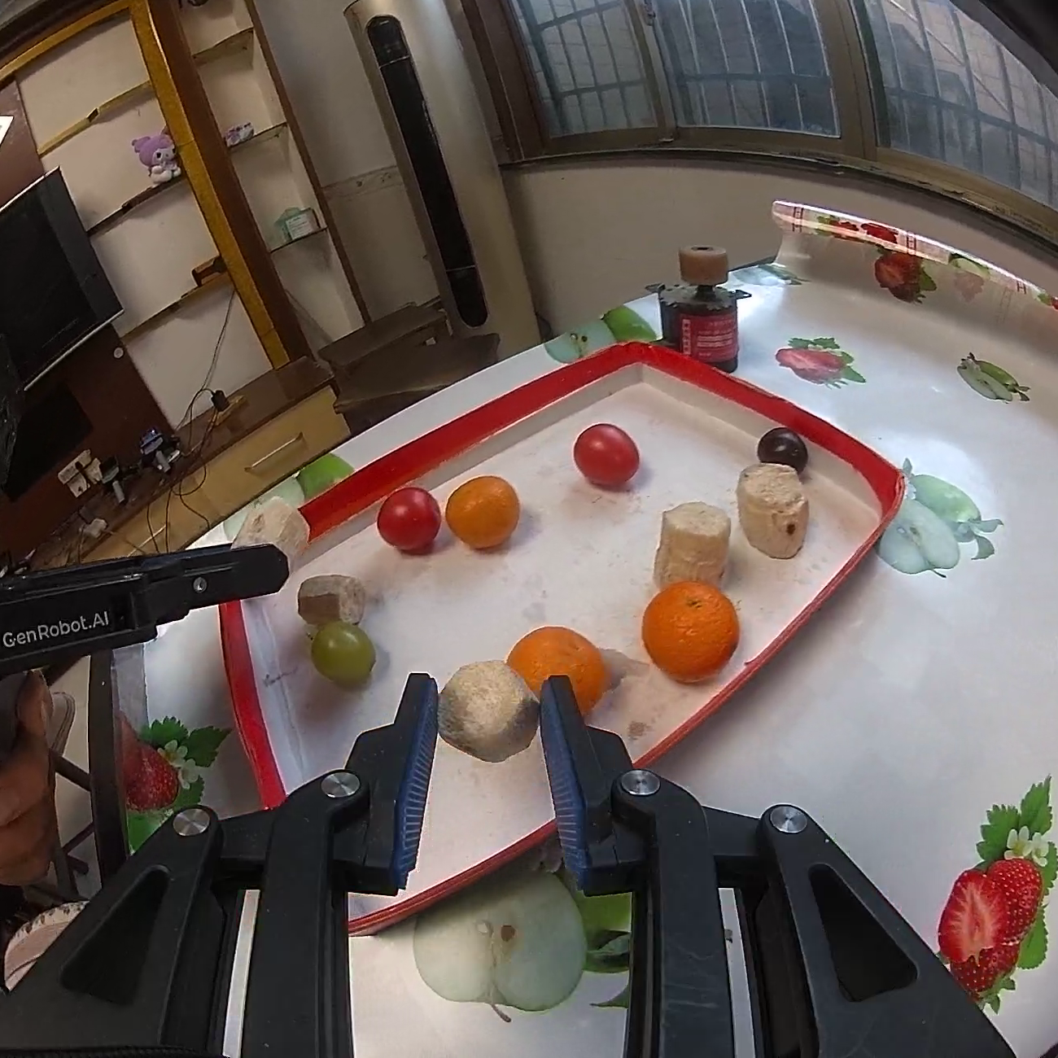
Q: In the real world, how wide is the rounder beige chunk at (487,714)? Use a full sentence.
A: The breadth of the rounder beige chunk at (487,714) is about 2.6 cm.
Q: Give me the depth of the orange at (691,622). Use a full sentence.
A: The distance from the camera to the orange at (691,622) is 15.8 cm.
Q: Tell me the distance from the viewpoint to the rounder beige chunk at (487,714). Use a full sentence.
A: In camera coordinates, the rounder beige chunk at (487,714) has a depth of 11.8 cm.
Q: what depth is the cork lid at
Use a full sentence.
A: By my estimate, the cork lid is 25.9 cm from the camera.
